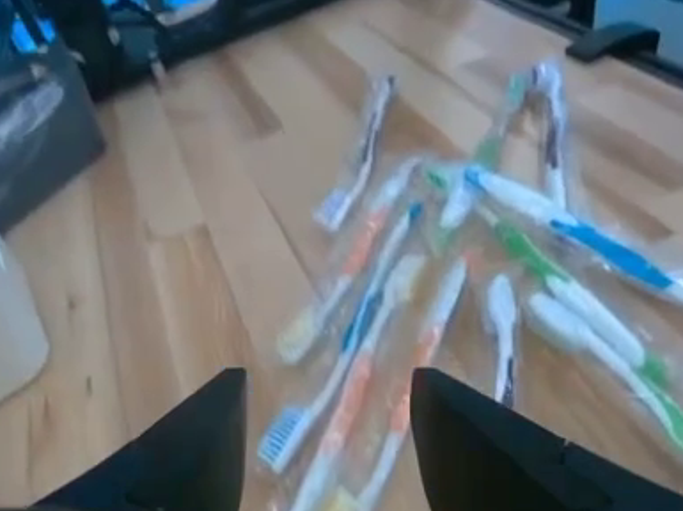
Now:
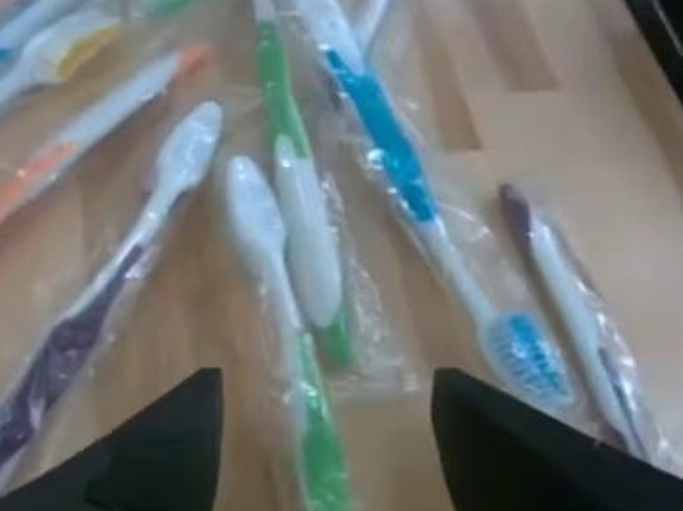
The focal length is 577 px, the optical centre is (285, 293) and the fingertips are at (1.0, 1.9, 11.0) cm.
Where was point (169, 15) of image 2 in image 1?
[450, 242]
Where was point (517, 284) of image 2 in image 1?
out of view
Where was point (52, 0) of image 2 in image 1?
[385, 260]
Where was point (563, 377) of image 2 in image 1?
out of view
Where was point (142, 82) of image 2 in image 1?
[454, 280]
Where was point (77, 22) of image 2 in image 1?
[403, 265]
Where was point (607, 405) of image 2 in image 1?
out of view
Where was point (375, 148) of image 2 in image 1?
[608, 259]
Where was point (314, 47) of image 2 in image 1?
[541, 223]
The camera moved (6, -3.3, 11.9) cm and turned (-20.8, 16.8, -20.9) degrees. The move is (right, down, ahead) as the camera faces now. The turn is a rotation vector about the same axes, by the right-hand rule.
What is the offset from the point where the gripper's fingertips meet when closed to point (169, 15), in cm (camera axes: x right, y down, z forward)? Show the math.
In image 1: (450, 242)
Lens distortion: small
With the camera's turn undone = (450, 242) rotated by (20.8, -16.8, 20.9) degrees = (332, 61)
Parallax in x = 332 - 169 = 163 px
Pixels from centre = 332 - 285 = 47 px
Depth = (focal length * move right - pixels from centre * move ahead) / parallax = (577 * 6 - 47 * 11.9) / 163 = (3462 - 559.3) / 163 = 2902.7 / 163 = 17.8 cm
Right of the camera = (x - centre x) * depth / focal length = (169 - 285) * 17.8 / 577 = -3.6 cm
Down from the camera = (y - centre y) * depth / focal length = (15 - 293) * 17.8 / 577 = -8.6 cm
Offset = (right, down, depth) - fingertips = (-3.6, -8.6, 17.8) - (1.0, 1.9, 11.0) = (-4.6, -10.5, 6.8) cm
Would the fingertips close on that exact spot? no
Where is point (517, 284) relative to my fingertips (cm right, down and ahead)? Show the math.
In image 1: out of view, so can't triangulate
Depth ≈ 17.7 cm
Right of the camera = (x - centre x) * depth / focal length = (517 - 285) * 17.7 / 577 = 7.1 cm
Down from the camera = (y - centre y) * depth / focal length = (284 - 293) * 17.7 / 577 = -0.3 cm
Offset = (right, down, depth) - fingertips = (7.1, -0.3, 17.7) - (1.0, 1.9, 11.0) = (6.1, -2.2, 6.7) cm
Would the fingertips close on that exact spot? no
